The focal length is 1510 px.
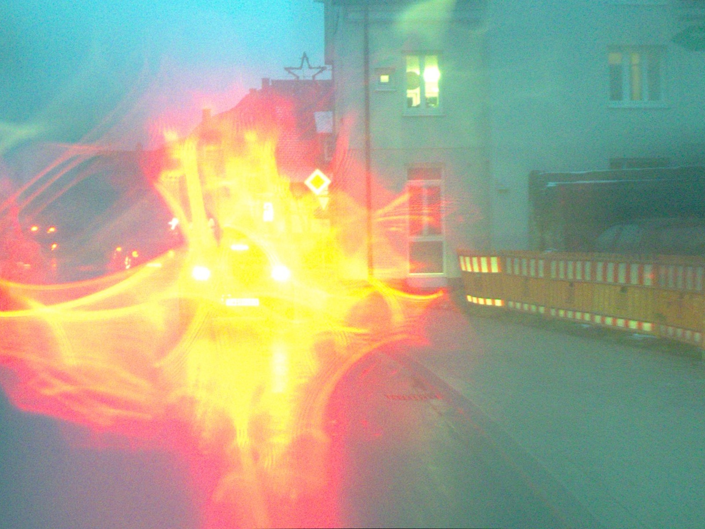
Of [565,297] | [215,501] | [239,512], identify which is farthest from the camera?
[565,297]

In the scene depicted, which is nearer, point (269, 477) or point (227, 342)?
point (269, 477)

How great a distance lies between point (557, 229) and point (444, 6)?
896 centimetres

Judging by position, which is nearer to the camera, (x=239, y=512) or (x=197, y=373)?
(x=239, y=512)

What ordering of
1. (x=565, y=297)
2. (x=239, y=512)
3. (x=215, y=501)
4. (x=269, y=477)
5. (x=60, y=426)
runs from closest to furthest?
1. (x=239, y=512)
2. (x=215, y=501)
3. (x=269, y=477)
4. (x=60, y=426)
5. (x=565, y=297)

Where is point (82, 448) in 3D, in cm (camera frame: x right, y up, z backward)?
(-186, -125, -1040)

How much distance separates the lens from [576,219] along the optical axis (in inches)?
1095

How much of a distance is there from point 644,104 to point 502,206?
4.08 meters

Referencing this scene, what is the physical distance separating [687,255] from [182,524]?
10.6m

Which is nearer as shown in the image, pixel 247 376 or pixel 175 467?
pixel 175 467

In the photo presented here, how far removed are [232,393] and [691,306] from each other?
819 cm

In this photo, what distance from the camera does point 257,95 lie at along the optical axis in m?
44.7

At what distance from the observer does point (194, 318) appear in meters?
23.1

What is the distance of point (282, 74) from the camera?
44.8 metres

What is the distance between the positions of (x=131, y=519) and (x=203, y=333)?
1489 centimetres

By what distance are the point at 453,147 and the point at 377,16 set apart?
349 centimetres

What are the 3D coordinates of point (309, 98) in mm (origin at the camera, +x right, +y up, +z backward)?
(-1259, 4913, -44896)

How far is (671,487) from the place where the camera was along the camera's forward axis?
8.62 m

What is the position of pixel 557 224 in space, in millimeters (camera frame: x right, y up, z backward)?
(3776, 741, -27803)

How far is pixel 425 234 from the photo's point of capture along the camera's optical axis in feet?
115

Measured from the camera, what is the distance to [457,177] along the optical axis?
116 ft

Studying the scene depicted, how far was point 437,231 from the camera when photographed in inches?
1389

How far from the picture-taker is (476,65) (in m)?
35.1
